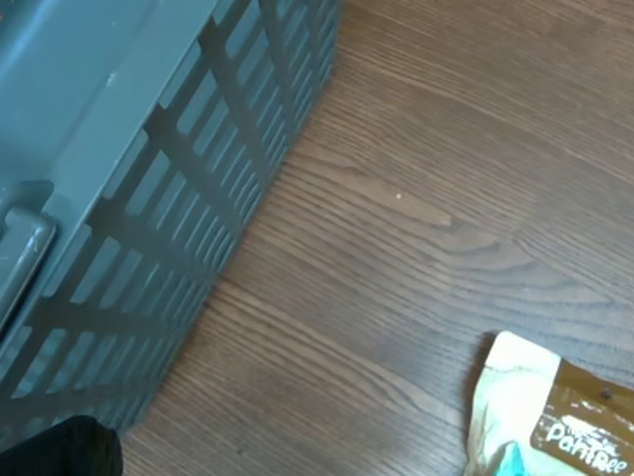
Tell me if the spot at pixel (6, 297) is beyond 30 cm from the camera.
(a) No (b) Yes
(a) No
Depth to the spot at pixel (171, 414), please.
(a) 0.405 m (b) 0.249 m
(a) 0.405 m
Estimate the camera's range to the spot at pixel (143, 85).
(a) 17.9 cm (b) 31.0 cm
(a) 17.9 cm
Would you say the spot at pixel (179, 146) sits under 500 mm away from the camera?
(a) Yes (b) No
(a) Yes
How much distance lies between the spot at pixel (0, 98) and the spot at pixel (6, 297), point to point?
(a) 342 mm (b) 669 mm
(a) 342 mm
